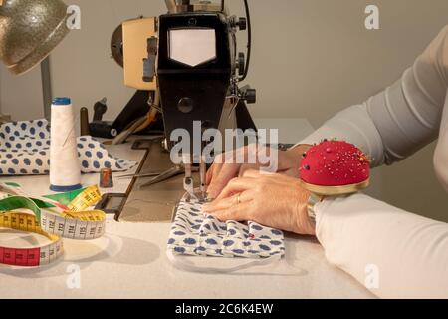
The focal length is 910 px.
A grasp on the spool of thread @ column 64, row 149 requires a jaw opening of about 0.04 meters.
Of the blue polka dot fabric @ column 221, row 236 and the spool of thread @ column 64, row 149, the one with the larger depth is the spool of thread.
Judging from the image, the spool of thread @ column 64, row 149 is about 0.14 meters long.
In the real scene, the spool of thread @ column 64, row 149 and the blue polka dot fabric @ column 221, row 236 are separated by 0.33 meters, point to point.
